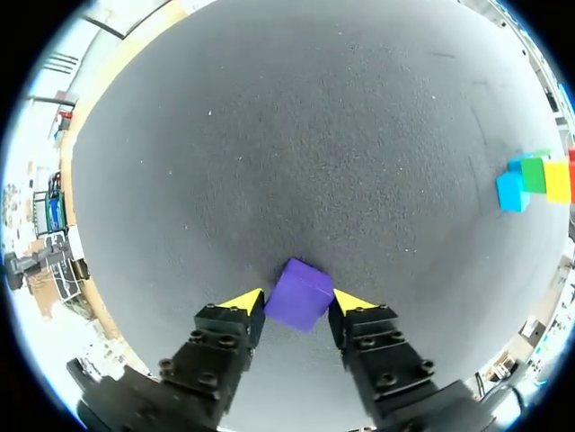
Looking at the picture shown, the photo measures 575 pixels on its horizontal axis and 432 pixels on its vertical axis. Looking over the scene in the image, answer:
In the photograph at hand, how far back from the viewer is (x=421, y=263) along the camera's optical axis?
0.113 m

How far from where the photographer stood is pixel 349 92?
10.1cm

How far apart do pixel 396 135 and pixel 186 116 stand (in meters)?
0.150

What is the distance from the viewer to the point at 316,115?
10.5 centimetres

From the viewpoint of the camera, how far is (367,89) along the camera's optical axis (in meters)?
0.099

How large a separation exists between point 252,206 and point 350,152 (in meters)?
0.069

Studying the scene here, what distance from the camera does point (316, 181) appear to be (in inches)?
4.36

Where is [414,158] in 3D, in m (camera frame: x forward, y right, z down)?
(0.103, 0.079, -0.041)

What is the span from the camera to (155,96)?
0.108m

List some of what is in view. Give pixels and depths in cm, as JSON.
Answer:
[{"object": "purple cube", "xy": [301, 290], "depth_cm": 9.4}]

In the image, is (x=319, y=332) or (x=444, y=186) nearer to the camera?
(x=444, y=186)

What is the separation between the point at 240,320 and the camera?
0.240 feet

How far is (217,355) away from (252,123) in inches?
4.94

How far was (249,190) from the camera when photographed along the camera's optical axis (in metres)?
0.114

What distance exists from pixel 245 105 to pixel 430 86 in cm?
14.4

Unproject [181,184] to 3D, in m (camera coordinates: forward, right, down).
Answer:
(0.116, -0.082, -0.026)

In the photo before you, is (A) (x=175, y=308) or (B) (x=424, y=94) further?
(A) (x=175, y=308)
